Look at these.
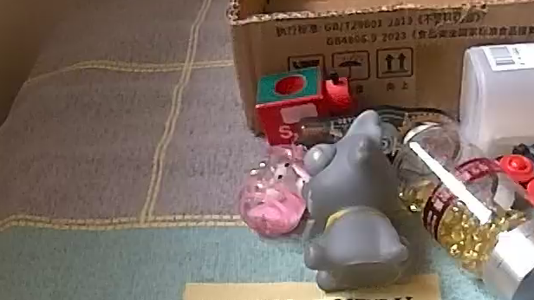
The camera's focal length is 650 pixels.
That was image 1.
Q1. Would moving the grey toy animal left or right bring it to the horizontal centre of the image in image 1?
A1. left

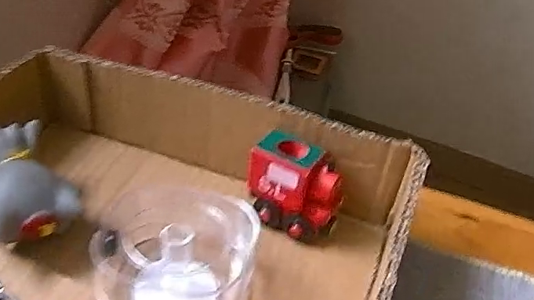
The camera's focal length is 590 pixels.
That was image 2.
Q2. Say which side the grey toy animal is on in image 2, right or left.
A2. left

